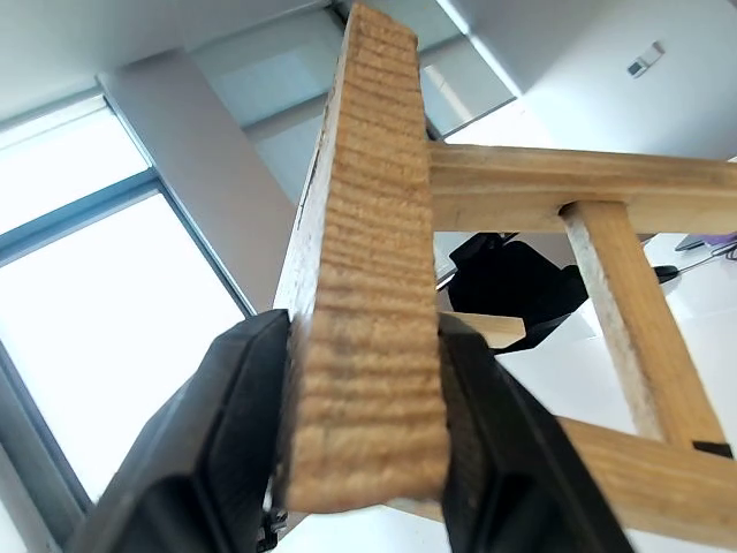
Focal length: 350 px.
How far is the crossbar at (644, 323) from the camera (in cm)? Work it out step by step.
Actual size ~ 2.4 cm
Endpoints: (605, 340), (670, 313)
Size in pixels = sqrt((670 - 605)**2 + (340 - 313)**2) = 70 px
Distance from the camera = focal length * actual size / size in pixels = 350 * 2.4 / 70 = 12.0 cm
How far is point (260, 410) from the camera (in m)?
0.068
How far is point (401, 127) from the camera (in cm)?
10.6
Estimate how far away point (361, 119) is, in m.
0.103
